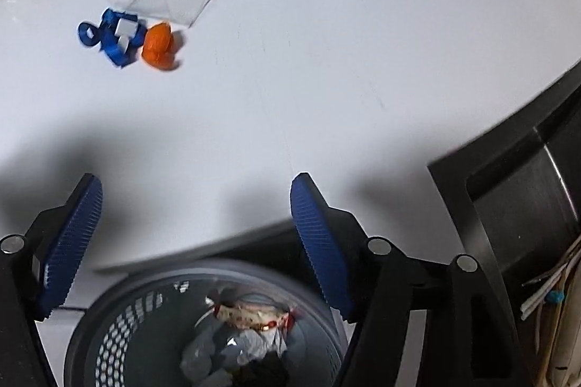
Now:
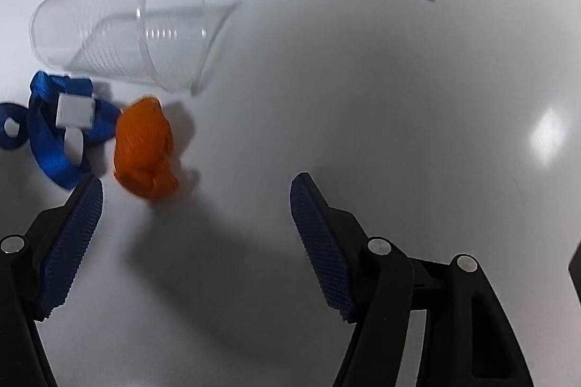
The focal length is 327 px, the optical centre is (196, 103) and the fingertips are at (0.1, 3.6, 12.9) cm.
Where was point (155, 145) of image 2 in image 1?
[163, 43]
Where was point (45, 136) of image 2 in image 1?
[109, 37]
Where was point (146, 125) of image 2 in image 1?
[161, 34]
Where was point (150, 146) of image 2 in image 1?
[161, 43]
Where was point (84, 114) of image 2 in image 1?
[131, 30]
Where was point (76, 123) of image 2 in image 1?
[126, 34]
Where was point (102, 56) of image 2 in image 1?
[146, 4]
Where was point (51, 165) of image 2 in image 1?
[110, 51]
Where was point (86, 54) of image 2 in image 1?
[137, 2]
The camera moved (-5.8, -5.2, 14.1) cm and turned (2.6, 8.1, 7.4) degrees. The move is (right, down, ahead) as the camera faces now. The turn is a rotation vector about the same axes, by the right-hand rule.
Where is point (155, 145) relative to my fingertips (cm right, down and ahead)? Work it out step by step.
Same point in image 1: (163, 43)
Lens distortion: small
Without the rotation = (163, 43) rotated by (-2.6, -8.1, -7.4) degrees = (109, 65)
Disparity in y = 65 - 145 = -80 px
Pixels from centre = 65 - 103 = -38 px
Depth = (focal length · move down - pixels from centre · move ahead) / disparity = (327 · (-5.2) - (-38) · 14.1) / (-80) = (-1700.4 - (-535.8)) / (-80) = -1164.6 / (-80) = 14.6 cm
Right of the camera = (x - centre x) · depth / focal length = (155 - 196) · 14.6 / 327 = -1.8 cm
Down from the camera = (y - centre y) · depth / focal length = (145 - 103) · 14.6 / 327 = 1.9 cm
From the fingertips = (right, down, depth) - fingertips = (-1.8, 1.9, 14.6) - (0.1, 3.6, 12.9) = (-1.9, -1.7, 1.7) cm
Between the fingers? no
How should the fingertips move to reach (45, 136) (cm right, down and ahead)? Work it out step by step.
Same point in image 1: (109, 37)
Lens distortion: too large to triangulate
Depth by eye ≈ 15.0 cm
Right of the camera ≈ -7.5 cm
Down from the camera ≈ 1.6 cm
From the fingertips = (right, down, depth) - fingertips = (-7.5, 1.6, 15.0) - (0.1, 3.6, 12.9) = (-7.6, -2.0, 2.1) cm
Between the fingers? no
